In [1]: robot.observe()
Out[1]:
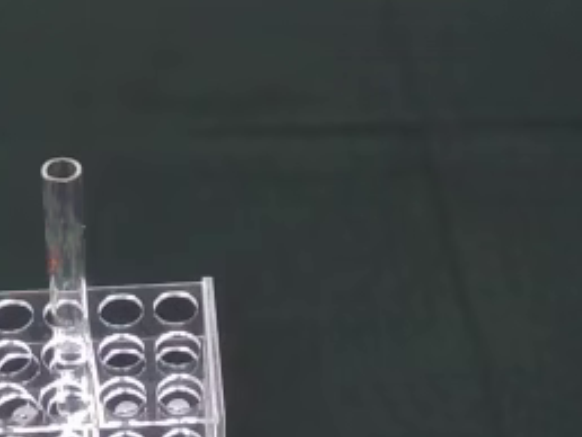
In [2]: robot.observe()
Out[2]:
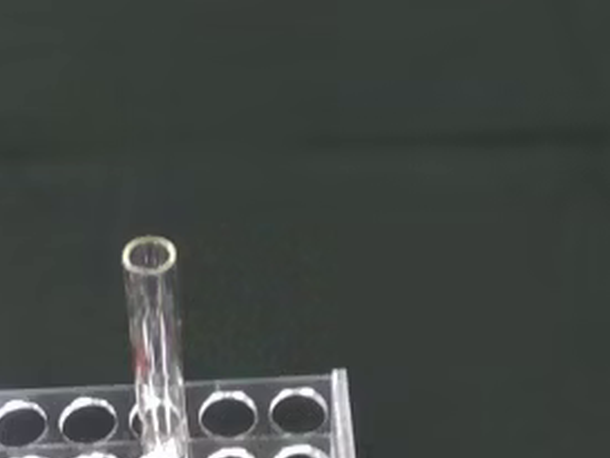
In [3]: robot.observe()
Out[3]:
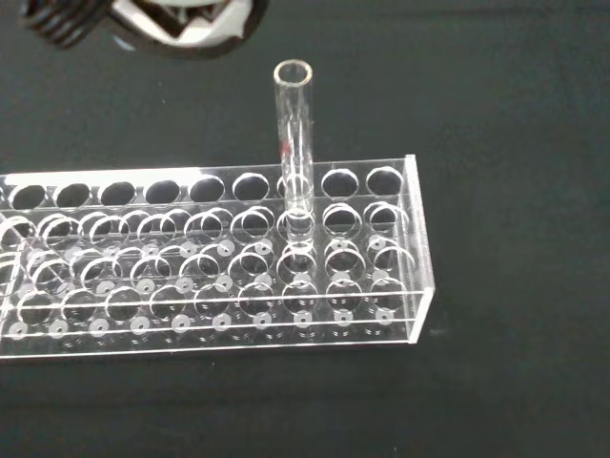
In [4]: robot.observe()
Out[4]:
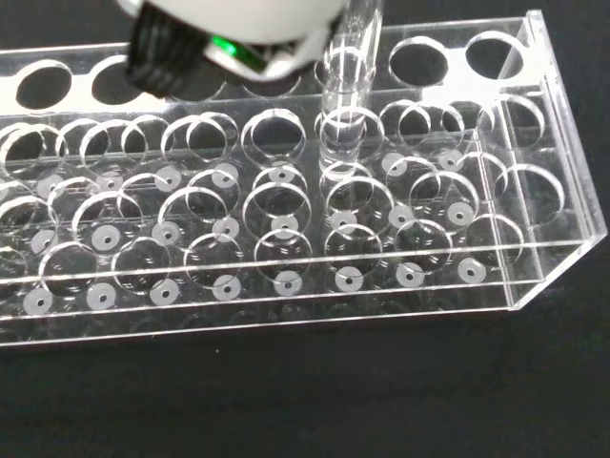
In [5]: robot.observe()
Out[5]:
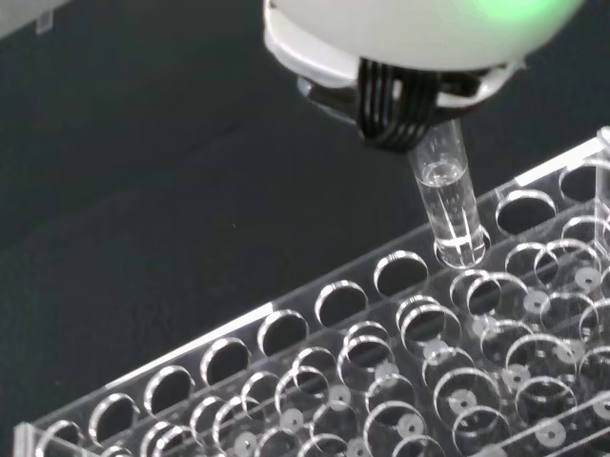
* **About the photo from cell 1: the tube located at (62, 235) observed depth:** 56.2 centimeters
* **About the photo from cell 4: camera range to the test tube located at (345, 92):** 18.5 centimeters
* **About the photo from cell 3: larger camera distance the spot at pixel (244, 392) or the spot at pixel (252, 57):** The spot at pixel (252, 57)
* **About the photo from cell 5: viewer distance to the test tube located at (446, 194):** 18.1 centimeters
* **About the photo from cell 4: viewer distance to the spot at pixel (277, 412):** 21.2 centimeters
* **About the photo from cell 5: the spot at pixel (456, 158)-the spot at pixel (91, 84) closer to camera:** The spot at pixel (456, 158)
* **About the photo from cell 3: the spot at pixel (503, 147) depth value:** 40.9 centimeters
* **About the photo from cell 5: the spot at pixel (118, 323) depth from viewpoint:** 34.1 centimeters
